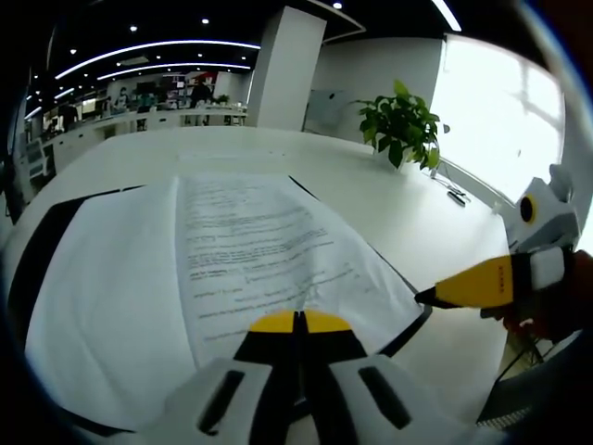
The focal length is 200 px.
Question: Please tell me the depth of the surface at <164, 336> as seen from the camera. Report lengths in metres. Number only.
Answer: 0.081

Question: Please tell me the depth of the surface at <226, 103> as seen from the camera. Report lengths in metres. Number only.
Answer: 4.371

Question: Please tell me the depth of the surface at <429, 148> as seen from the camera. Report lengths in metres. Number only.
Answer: 0.607

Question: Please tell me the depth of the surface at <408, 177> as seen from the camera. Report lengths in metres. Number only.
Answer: 0.663

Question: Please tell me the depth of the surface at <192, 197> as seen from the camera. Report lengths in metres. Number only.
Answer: 0.210

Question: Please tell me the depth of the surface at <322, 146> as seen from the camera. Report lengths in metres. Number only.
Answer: 0.754

